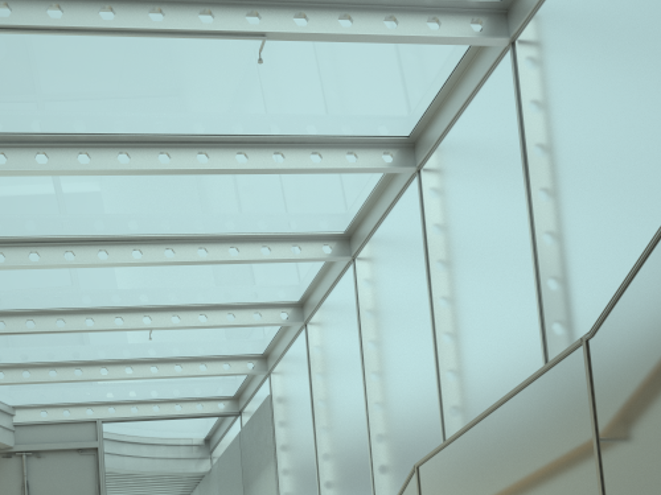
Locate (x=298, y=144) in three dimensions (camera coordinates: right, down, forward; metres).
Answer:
(-0.25, -0.74, 9.48)

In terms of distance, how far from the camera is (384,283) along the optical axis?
34.0 ft

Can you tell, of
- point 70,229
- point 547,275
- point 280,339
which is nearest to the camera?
point 547,275

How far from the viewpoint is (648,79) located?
659 cm

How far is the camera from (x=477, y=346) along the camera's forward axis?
27.4 ft

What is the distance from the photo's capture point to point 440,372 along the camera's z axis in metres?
8.96

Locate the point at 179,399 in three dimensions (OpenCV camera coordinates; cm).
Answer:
(-205, 197, 1541)

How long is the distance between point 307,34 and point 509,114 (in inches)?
57.1

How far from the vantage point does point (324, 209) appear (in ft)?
35.0

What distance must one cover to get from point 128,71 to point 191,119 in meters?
0.78

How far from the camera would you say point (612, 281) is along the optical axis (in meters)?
6.68

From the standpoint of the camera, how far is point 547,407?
12.9 ft

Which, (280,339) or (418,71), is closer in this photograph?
(418,71)

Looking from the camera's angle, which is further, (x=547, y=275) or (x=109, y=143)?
(x=109, y=143)

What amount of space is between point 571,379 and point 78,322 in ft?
29.0

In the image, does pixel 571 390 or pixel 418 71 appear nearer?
pixel 571 390

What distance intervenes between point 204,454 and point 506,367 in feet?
26.8

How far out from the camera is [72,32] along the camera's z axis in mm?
7336

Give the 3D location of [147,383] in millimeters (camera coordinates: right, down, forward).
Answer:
(-2342, 1666, 14618)

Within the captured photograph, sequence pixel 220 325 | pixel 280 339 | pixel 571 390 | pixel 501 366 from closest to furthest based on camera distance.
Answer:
1. pixel 571 390
2. pixel 501 366
3. pixel 220 325
4. pixel 280 339

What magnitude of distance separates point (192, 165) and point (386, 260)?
2.05 m

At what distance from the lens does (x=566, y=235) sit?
7.26 metres

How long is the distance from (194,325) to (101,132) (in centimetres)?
375
